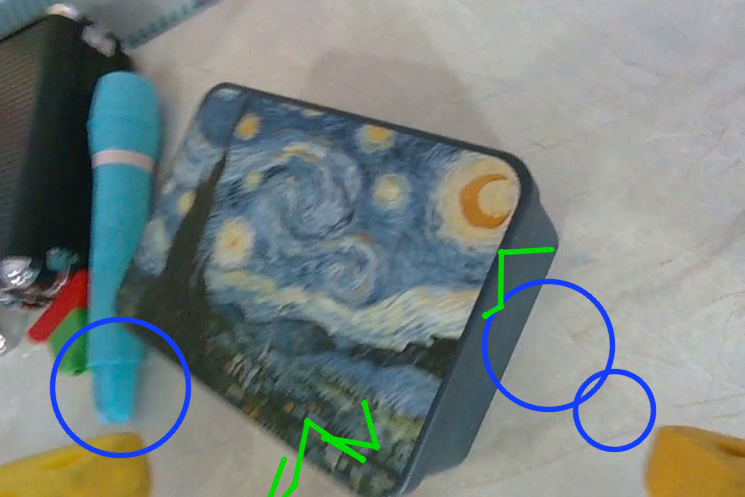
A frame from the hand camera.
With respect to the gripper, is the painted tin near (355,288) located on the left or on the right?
My answer: left.
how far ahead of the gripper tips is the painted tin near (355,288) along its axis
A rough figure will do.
It's 0.10 metres.
